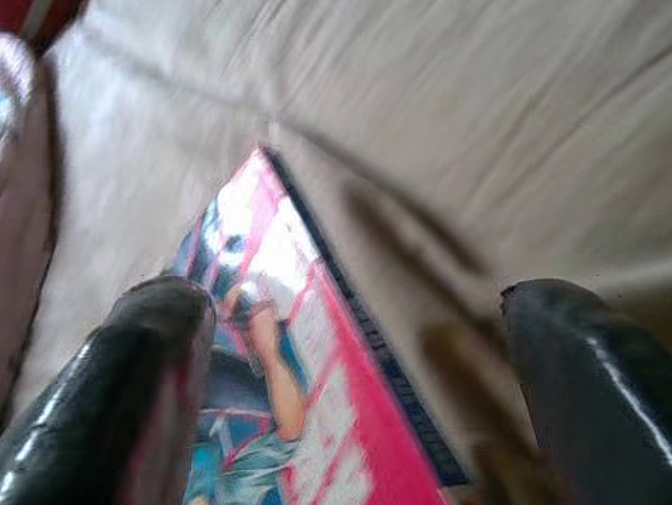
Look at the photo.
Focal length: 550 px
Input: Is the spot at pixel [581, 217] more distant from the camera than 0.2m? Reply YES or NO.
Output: NO
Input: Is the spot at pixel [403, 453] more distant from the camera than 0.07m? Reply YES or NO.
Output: YES
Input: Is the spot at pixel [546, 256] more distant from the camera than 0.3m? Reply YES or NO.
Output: NO
